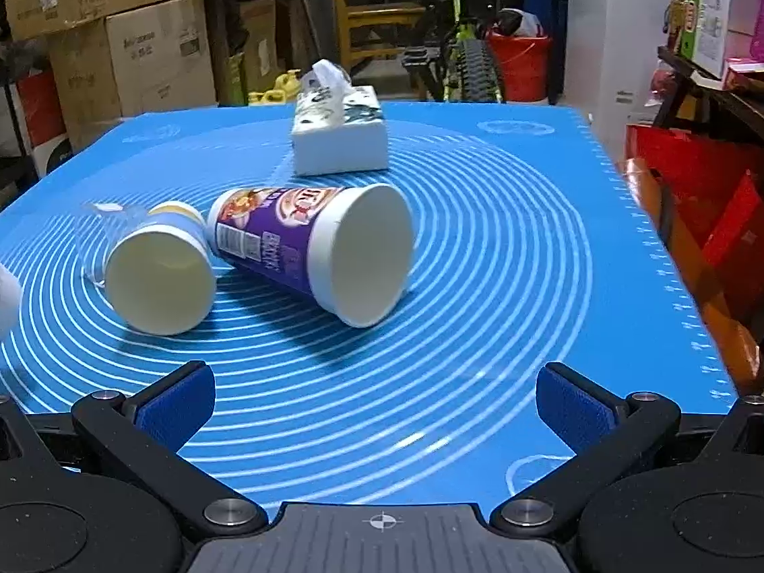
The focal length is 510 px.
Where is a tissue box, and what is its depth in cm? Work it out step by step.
Pixel: (333, 137)
Endpoints: (291, 133), (385, 126)
Size in pixels = √((385 − 291)² + (133 − 126)²) = 94 px
Actual size ≈ 8.7 cm
Distance from the camera = focal length × actual size / size in pixels = 510 × 8.7 / 94 = 47.2 cm
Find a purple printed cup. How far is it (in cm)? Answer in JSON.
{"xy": [341, 246], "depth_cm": 25.7}
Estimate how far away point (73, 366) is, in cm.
26.8
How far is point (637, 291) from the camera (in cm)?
30.5
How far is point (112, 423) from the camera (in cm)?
7.5
